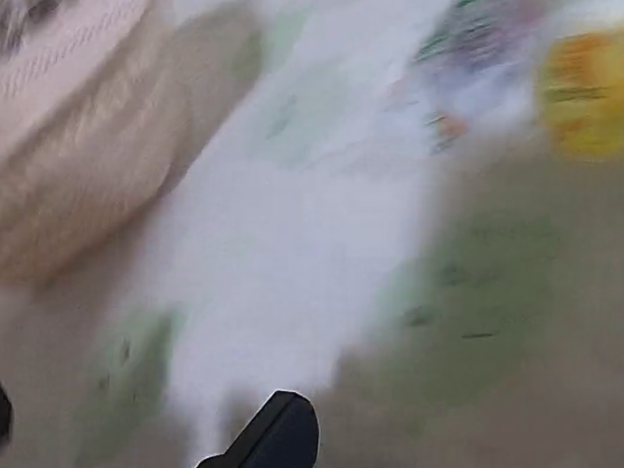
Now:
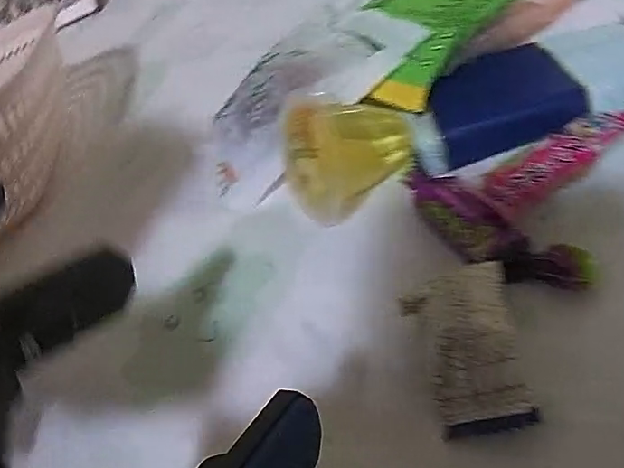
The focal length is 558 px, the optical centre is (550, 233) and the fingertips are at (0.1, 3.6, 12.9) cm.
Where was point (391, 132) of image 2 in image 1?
out of view
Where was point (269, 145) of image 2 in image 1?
[500, 88]
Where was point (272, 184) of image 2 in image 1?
[518, 133]
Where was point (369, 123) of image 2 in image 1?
out of view
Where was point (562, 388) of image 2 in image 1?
out of view
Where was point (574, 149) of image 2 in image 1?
out of view
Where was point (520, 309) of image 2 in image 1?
out of view
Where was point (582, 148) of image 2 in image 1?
out of view
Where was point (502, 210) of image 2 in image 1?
out of view
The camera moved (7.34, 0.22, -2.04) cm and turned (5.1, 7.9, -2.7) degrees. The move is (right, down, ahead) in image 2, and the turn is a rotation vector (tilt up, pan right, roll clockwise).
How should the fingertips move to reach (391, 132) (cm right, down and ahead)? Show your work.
In image 1: out of view, so can't triangulate
Estimated depth ≈ 19.2 cm
Right of the camera ≈ -5.7 cm
Down from the camera ≈ -3.6 cm
Offset = (right, down, depth) − fingertips = (-5.7, -3.6, 19.2) − (0.1, 3.6, 12.9) = (-5.8, -7.2, 6.3) cm
Would the fingertips close on that exact spot? no
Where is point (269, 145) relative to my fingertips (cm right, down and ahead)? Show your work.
In image 1: (500, 88)
Lens distortion: too large to triangulate
Estimated depth ≈ 19.9 cm
Right of the camera ≈ -11.1 cm
Down from the camera ≈ -3.5 cm
Offset = (right, down, depth) − fingertips = (-11.1, -3.5, 19.9) − (0.1, 3.6, 12.9) = (-11.2, -7.1, 7.0) cm
Would the fingertips close on that exact spot? no
